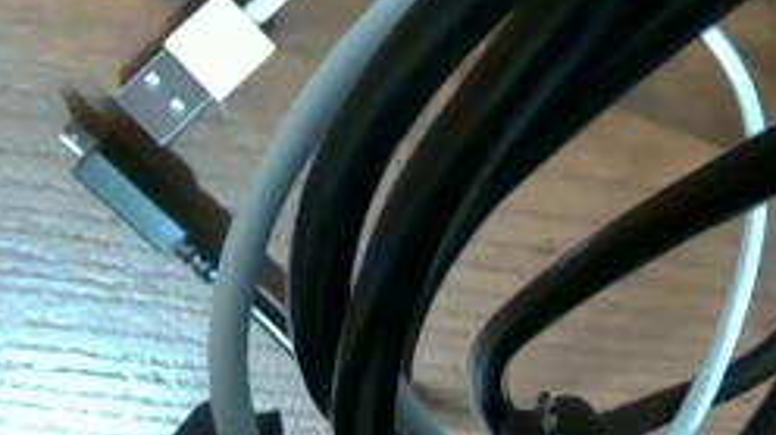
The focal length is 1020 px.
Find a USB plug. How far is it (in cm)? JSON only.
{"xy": [217, 48], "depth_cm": 17.7}
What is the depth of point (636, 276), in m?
0.206
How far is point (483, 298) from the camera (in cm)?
19.7
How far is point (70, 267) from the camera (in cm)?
17.7
